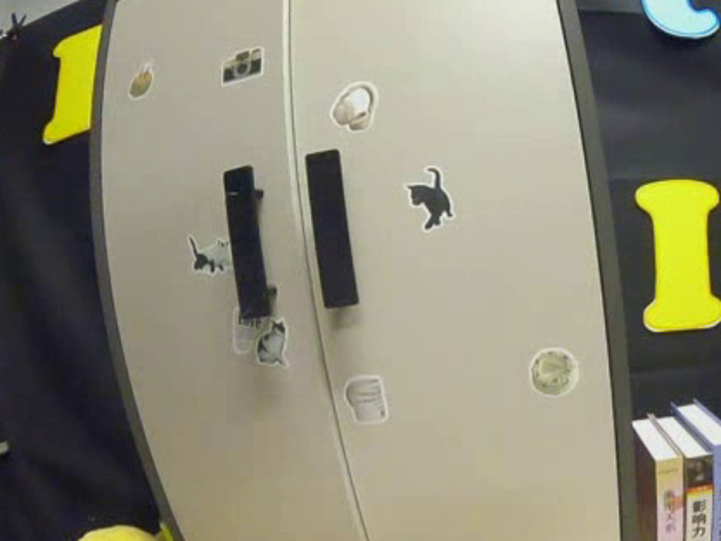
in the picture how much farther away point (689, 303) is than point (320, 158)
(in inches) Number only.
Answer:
16.0
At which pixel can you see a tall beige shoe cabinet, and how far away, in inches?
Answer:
(367, 222), 18.6 inches
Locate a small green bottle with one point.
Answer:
No small green bottle visible.
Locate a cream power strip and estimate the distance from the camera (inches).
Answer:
Not in this picture.
